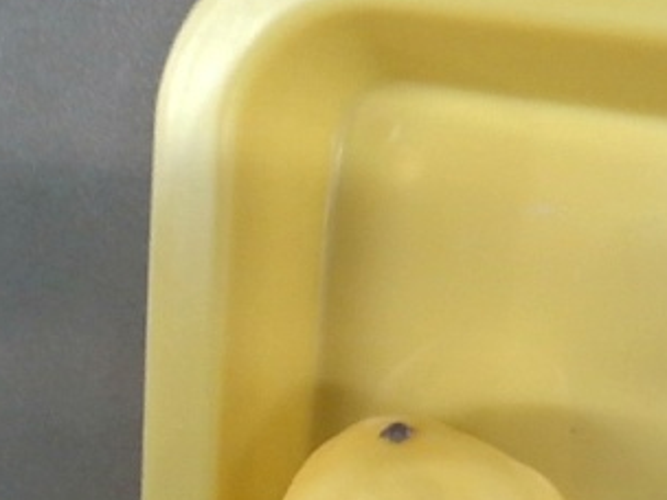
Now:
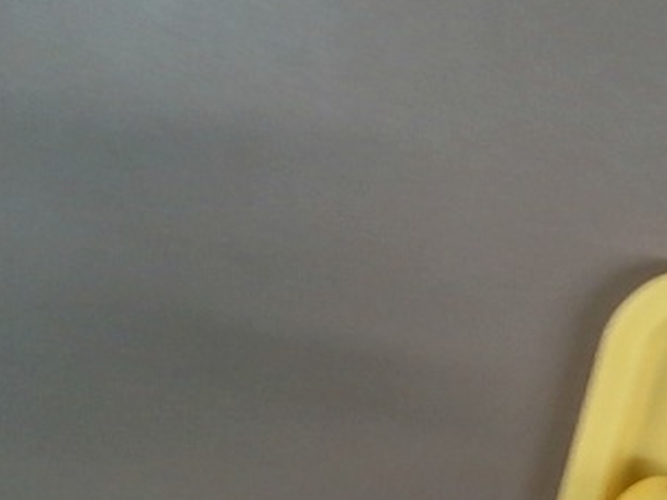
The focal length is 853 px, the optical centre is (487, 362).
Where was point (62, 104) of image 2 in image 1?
out of view
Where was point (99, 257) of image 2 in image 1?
out of view
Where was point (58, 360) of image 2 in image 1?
out of view
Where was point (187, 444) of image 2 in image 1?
out of view
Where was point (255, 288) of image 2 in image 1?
out of view
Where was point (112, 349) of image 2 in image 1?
out of view
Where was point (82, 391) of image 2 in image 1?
out of view
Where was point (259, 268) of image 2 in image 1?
out of view
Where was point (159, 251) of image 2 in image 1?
out of view
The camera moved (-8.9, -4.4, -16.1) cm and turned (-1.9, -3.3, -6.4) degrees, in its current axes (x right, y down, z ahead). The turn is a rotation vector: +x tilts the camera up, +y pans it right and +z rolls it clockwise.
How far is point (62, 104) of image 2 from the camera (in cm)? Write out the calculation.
In image 1: out of view, so can't triangulate
Estimated depth ≈ 32.2 cm
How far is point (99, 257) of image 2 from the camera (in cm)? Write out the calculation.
In image 1: out of view, so can't triangulate
Estimated depth ≈ 33.3 cm
